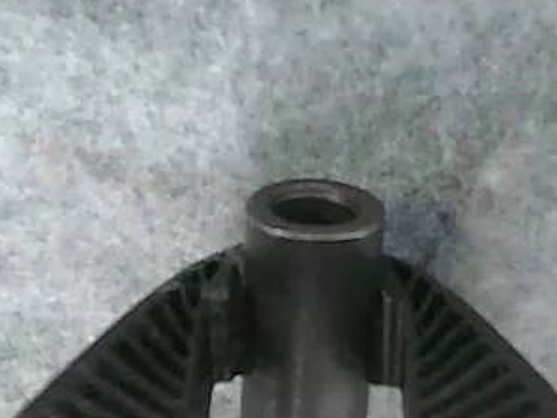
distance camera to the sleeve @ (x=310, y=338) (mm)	112
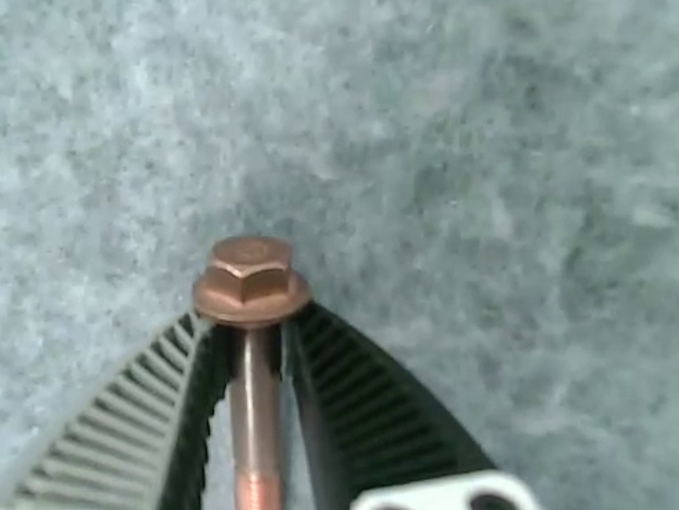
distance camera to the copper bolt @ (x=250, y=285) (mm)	106
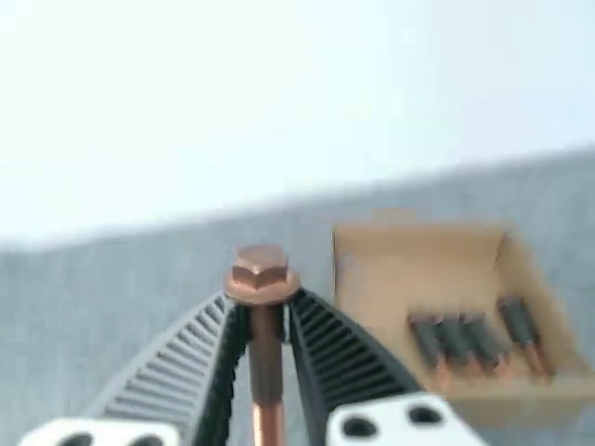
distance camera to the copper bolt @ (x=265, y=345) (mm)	115
